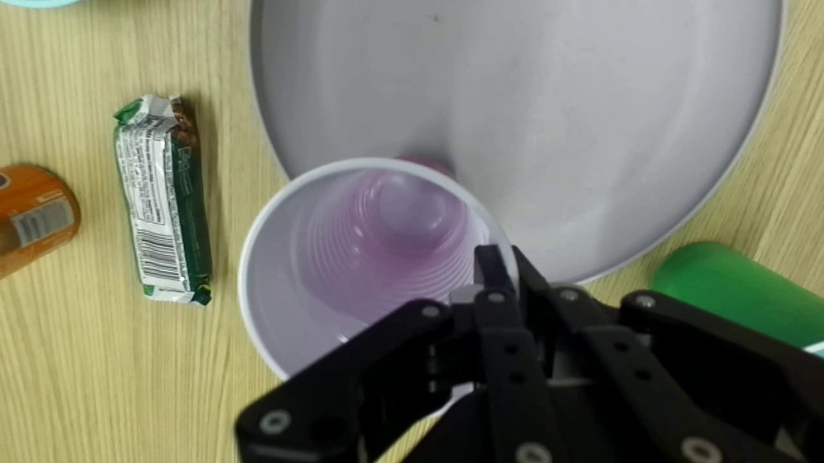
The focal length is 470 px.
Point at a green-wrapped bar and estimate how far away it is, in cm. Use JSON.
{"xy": [165, 199], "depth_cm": 26.4}
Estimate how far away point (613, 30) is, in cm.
24.2
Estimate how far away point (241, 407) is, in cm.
35.5
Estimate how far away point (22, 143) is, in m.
0.29
